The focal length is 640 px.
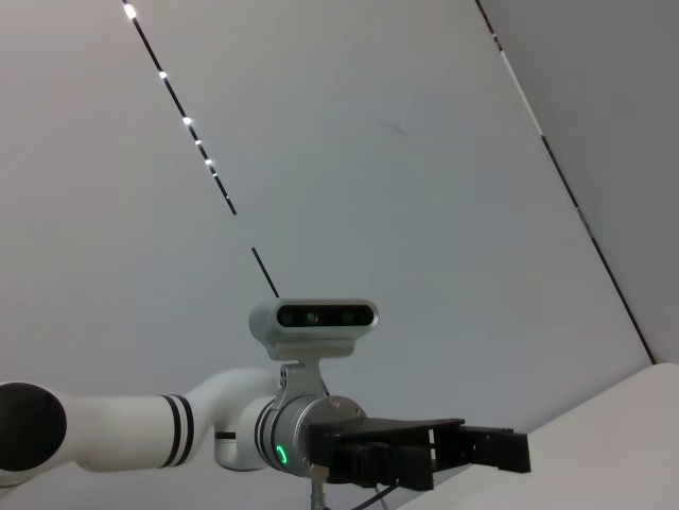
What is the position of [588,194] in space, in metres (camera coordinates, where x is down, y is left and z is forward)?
(-0.077, -0.305, 0.817)

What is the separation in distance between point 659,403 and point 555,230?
0.243 metres

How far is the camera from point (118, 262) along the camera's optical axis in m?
0.748

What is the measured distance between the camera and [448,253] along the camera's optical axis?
82.6 cm

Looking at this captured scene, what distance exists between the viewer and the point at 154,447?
1.570 ft

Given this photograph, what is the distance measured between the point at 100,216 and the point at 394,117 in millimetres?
373

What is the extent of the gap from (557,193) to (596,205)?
0.055 metres

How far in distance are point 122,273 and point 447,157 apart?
1.385ft

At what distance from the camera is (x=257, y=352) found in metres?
0.779

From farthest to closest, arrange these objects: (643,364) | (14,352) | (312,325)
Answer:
1. (643,364)
2. (14,352)
3. (312,325)

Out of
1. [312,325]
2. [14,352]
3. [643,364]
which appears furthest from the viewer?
[643,364]

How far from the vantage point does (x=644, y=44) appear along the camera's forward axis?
0.602 meters

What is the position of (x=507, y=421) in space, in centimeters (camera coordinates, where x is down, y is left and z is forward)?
(21.3, -20.8, 83.7)

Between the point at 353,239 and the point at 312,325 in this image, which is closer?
the point at 312,325

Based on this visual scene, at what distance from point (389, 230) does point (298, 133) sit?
16.5cm

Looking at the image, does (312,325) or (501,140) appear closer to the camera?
(312,325)

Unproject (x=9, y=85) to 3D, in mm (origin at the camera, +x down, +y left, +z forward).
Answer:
(-191, 377, 724)

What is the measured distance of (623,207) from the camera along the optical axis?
0.760 meters

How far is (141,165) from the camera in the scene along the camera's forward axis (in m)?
0.754

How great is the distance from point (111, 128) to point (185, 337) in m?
0.257

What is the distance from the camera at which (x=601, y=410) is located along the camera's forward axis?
79.7cm

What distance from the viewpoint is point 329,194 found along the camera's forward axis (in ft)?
2.617

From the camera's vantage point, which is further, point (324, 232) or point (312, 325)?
point (324, 232)
